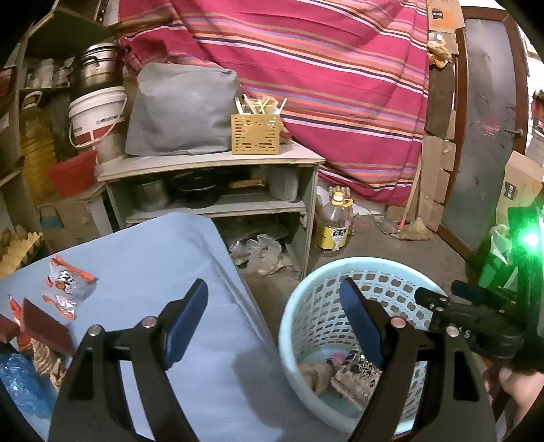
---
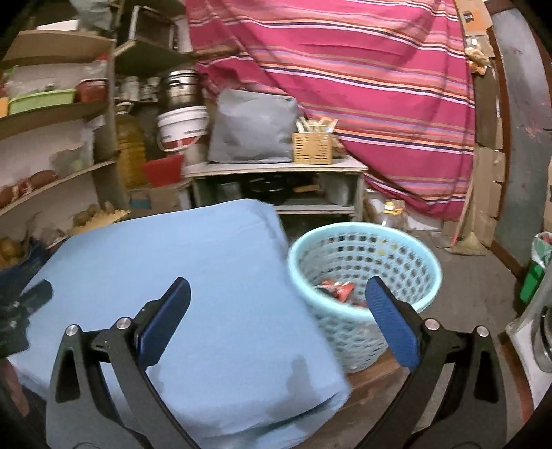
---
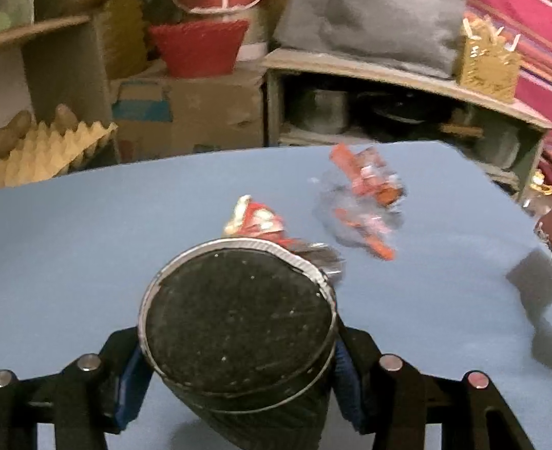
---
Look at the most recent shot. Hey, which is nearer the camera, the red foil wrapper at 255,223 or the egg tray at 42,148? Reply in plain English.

Going with the red foil wrapper.

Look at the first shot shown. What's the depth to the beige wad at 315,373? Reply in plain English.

Around 29.4 centimetres.

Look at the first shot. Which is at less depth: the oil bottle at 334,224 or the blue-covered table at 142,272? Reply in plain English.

The blue-covered table.

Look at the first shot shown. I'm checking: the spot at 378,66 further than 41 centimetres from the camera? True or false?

True.

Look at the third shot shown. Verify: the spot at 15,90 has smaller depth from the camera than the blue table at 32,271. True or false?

False.

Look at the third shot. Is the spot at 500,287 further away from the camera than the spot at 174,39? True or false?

False.

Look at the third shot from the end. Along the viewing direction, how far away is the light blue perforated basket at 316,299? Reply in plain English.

I'd say 27.9 centimetres.

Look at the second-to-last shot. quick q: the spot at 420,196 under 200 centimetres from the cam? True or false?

True.

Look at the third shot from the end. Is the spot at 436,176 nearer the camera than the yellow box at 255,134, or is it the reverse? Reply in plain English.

Pretty sure it's the yellow box at 255,134.

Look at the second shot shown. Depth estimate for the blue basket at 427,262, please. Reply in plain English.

Approximately 29.2 centimetres.

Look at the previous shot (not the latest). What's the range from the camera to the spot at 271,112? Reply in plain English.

The camera is 83.2 centimetres from the spot at 271,112.

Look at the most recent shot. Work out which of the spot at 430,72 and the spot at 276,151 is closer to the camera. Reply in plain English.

Should be the spot at 276,151.

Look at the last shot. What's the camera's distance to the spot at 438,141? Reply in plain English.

The spot at 438,141 sits about 45.4 centimetres away.

